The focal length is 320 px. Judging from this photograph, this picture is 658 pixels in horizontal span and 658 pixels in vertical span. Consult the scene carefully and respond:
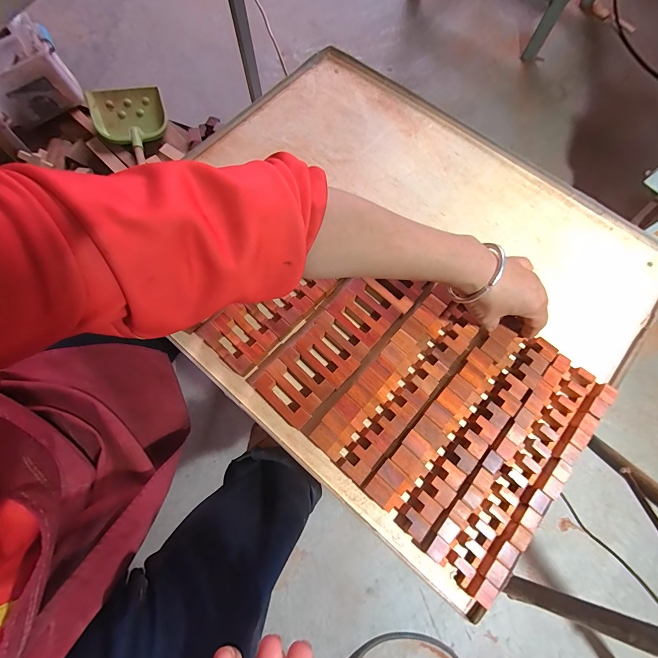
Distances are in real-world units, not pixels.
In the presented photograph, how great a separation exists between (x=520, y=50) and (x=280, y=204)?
76.19 inches

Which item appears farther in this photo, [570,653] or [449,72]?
[449,72]

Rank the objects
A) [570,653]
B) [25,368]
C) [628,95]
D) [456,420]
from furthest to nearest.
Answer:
[628,95] → [570,653] → [25,368] → [456,420]

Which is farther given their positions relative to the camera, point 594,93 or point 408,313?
point 594,93

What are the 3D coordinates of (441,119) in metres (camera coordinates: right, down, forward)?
(0.195, -0.363, 0.560)

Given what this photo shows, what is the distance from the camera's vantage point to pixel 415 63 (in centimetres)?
141.8

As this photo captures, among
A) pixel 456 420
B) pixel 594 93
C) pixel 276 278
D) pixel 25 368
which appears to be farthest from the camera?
pixel 594 93

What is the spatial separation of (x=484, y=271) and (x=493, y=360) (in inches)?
6.01

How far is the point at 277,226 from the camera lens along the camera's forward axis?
0.23 meters

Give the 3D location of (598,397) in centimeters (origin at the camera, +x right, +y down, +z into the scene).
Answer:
(33.5, 8.5, 40.3)

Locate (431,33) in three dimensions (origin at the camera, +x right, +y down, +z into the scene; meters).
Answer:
(0.463, -1.336, 1.463)

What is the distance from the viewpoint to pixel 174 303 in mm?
230

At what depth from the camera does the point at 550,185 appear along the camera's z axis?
520 millimetres

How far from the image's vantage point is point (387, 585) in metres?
0.84

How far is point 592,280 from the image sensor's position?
477mm

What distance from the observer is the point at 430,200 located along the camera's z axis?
0.52 meters

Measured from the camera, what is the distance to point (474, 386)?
40.8 cm

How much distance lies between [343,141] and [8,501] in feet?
1.95

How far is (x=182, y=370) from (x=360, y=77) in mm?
911

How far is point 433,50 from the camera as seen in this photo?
1.44 meters

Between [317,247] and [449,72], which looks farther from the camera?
[449,72]

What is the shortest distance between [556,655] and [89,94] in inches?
80.14

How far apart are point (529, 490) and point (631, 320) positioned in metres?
0.29
